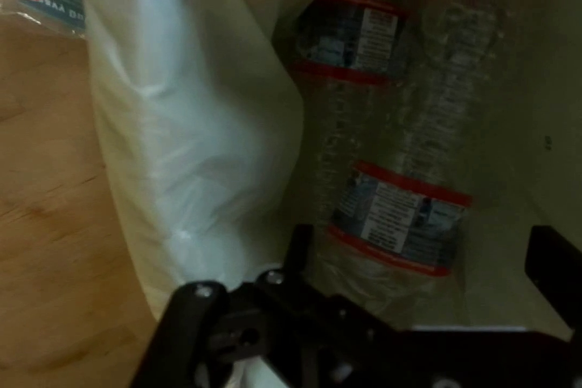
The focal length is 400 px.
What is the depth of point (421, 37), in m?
0.218
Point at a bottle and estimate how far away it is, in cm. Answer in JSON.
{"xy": [427, 202], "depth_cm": 20.4}
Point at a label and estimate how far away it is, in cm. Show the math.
Position in the image: (351, 28)
Edges: (298, 34), (398, 45)
Size in the image = √((398 - 298)² + (45 - 34)²) = 101 px
True size ≈ 5.6 cm
Depth = focal length × true size / size in the image = 400 × 5.6 / 101 = 22.2 cm
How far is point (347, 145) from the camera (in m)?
0.227
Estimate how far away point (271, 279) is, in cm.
11.3
